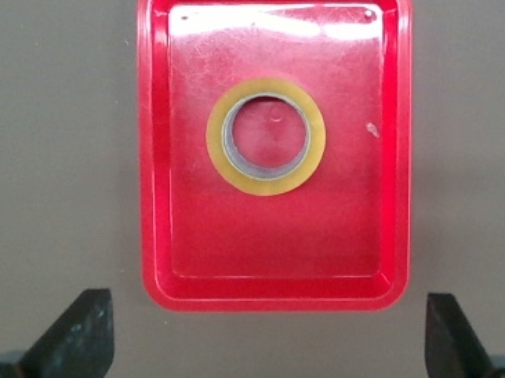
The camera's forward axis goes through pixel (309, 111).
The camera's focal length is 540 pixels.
(1) Relative to the camera, what is the 3D location of the tape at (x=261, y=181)? Give three values in millimeters along the axes x right, y down, z forward.
Solution: (-45, 66, 503)
